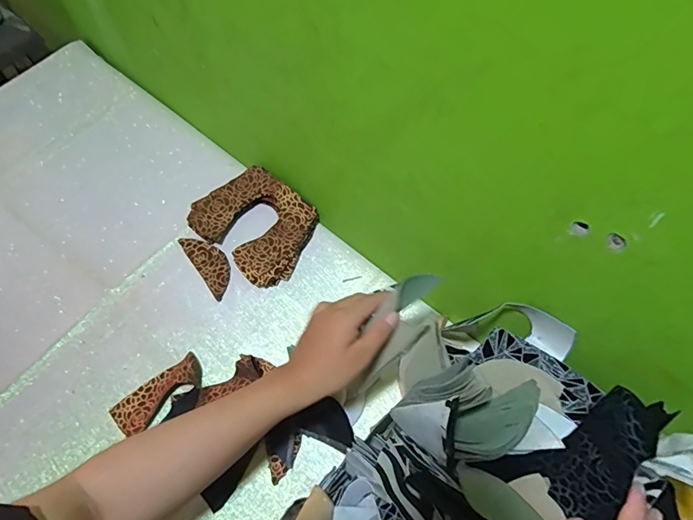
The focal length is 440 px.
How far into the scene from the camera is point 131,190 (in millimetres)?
644

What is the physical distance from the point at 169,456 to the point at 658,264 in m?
0.401

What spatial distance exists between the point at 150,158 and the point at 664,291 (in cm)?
65.9

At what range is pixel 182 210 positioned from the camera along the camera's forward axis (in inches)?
24.68

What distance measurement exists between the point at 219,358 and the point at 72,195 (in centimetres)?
34.9

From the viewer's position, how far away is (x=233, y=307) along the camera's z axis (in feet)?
1.883

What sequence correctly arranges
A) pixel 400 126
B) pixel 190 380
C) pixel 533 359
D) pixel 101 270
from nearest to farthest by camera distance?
pixel 400 126, pixel 533 359, pixel 190 380, pixel 101 270

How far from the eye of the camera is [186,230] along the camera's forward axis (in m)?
0.609

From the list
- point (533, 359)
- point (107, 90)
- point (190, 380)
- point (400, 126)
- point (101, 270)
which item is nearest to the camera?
point (400, 126)

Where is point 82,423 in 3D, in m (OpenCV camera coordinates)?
(-0.314, 0.194, 0.488)

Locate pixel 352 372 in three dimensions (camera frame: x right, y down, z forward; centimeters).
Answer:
(0.3, 10.3, 40.2)

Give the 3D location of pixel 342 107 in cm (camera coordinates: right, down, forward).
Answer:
(-0.7, -15.2, 44.7)

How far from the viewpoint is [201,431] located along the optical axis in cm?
36.3

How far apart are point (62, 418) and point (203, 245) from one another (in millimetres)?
276

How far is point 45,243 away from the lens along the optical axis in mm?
588

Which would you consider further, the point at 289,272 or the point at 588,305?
the point at 289,272

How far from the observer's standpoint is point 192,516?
464 mm

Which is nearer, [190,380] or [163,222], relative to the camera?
[190,380]

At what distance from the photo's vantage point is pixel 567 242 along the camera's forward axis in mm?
376

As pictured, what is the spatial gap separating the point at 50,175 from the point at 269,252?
367 millimetres

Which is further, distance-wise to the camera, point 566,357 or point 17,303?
point 17,303

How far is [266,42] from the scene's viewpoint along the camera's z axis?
0.470m

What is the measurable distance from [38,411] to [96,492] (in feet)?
0.785
